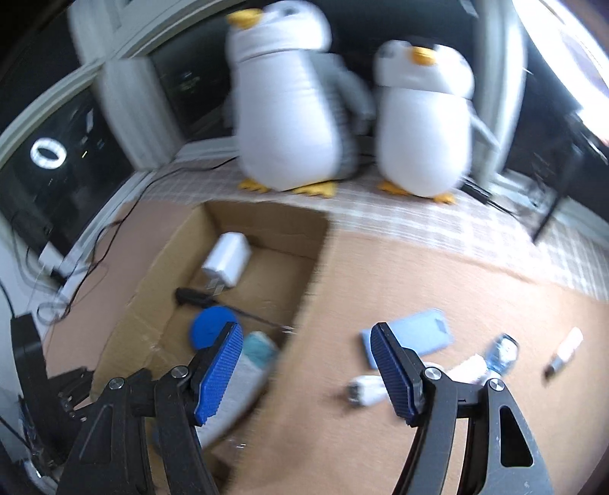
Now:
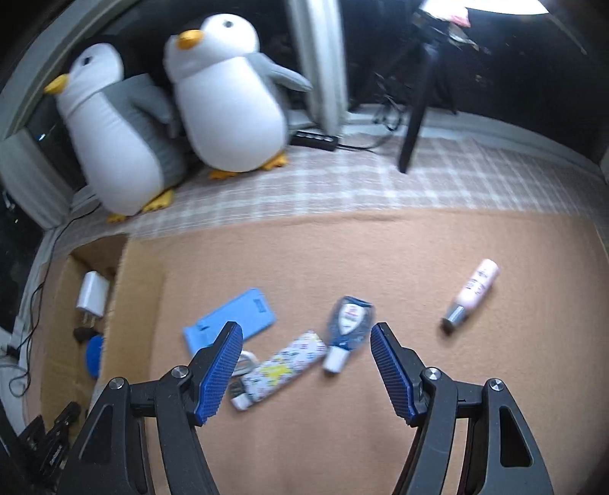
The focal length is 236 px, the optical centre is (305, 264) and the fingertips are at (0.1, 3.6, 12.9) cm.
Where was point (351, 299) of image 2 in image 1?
[509, 338]
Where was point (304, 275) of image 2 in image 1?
[473, 309]
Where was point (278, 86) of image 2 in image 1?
[472, 136]
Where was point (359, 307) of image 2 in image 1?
[514, 345]
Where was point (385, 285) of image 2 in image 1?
[520, 331]
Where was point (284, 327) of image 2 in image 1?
[456, 349]
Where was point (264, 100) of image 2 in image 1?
[462, 144]
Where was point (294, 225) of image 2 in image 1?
[467, 263]
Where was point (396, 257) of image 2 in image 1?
[527, 312]
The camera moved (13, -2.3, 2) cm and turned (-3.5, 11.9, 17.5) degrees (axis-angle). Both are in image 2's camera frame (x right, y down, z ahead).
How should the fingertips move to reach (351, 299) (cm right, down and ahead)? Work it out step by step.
In image 1: (509, 338)
Lens distortion: too large to triangulate
Depth by eye ≈ 16.8 cm
Right of the camera = (x − centre x) × depth / focal length = (351 − 305) × 16.8 / 236 = 3.3 cm
Down from the camera = (y − centre y) × depth / focal length = (299 − 264) × 16.8 / 236 = 2.5 cm
Offset = (right, down, depth) − fingertips = (3.3, 2.5, 16.8) − (0.1, 3.6, 12.9) = (3.2, -1.1, 3.9) cm
If I closed now, would that point be between the fingertips? no
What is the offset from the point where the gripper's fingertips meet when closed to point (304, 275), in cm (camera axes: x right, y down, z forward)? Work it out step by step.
In image 1: (473, 309)
Lens distortion: too large to triangulate
Depth by eye ≈ 20.0 cm
Right of the camera = (x − centre x) × depth / focal length = (304 − 305) × 20.0 / 236 = -0.1 cm
Down from the camera = (y − centre y) × depth / focal length = (275 − 264) × 20.0 / 236 = 0.9 cm
Offset = (right, down, depth) − fingertips = (-0.1, 0.9, 20.0) − (0.1, 3.6, 12.9) = (-0.2, -2.7, 7.1) cm
If I closed now, would that point be between the fingertips? no
